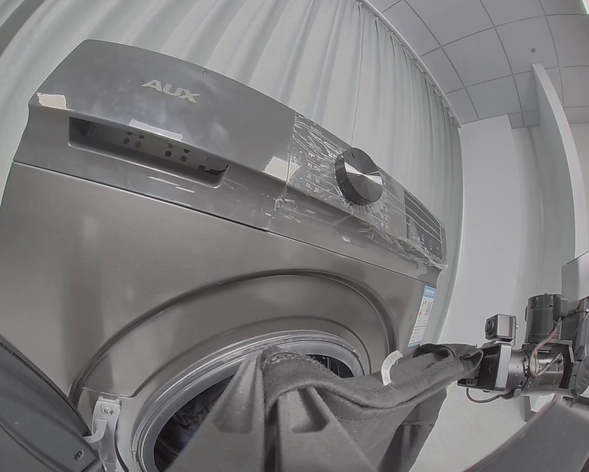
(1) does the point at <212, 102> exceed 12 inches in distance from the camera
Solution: no
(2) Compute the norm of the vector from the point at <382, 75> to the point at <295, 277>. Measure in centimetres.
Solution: 167.3 centimetres
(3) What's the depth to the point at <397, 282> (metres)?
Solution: 0.273 metres
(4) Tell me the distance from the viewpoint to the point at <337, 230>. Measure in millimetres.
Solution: 204 millimetres
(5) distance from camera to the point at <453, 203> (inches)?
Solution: 73.5 inches
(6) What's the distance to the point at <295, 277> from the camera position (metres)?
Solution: 0.194 metres
